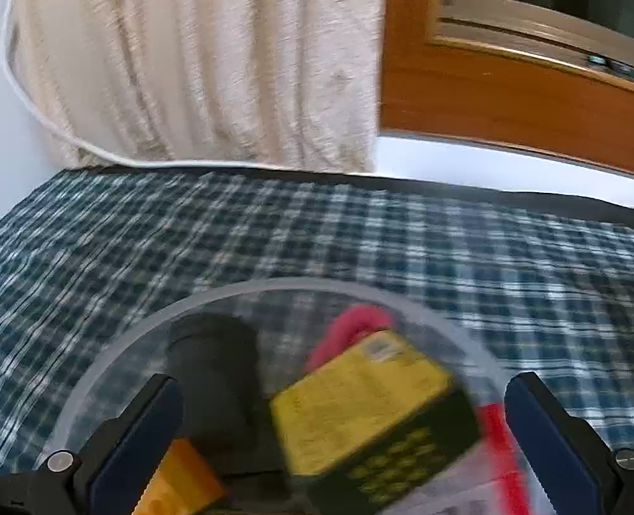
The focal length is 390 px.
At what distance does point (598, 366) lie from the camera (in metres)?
0.208

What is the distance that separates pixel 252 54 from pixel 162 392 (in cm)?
35.0

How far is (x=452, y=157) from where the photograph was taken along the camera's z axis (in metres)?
0.414

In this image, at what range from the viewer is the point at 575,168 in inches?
15.00

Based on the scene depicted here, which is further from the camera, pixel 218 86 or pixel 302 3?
pixel 218 86

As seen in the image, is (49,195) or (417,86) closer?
(417,86)

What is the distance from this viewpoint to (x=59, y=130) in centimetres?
41.0

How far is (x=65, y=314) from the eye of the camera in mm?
252

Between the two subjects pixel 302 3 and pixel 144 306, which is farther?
pixel 302 3

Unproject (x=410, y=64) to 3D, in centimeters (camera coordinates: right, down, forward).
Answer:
(9.1, -19.7, 35.7)

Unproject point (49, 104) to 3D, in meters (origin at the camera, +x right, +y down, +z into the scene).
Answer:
(-0.341, -0.191, 0.384)

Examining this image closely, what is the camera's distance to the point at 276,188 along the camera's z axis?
409 mm

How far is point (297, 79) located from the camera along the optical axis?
1.203 ft

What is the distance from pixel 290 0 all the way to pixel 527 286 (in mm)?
329

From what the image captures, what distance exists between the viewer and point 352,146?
1.375 feet

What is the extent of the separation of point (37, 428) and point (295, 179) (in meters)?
0.344

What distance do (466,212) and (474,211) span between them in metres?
0.011
